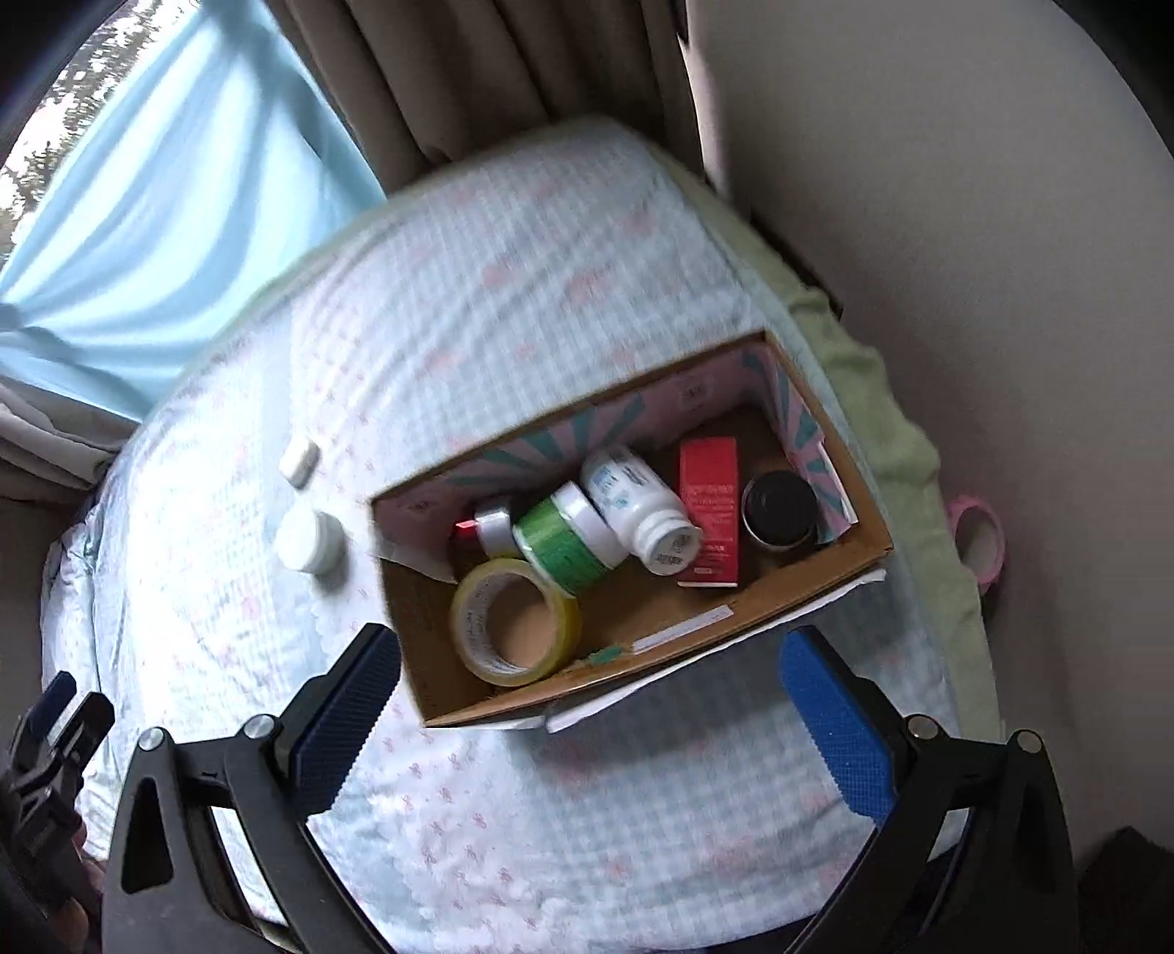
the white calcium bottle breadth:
1.8 in.
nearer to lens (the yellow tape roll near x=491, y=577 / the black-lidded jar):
The black-lidded jar.
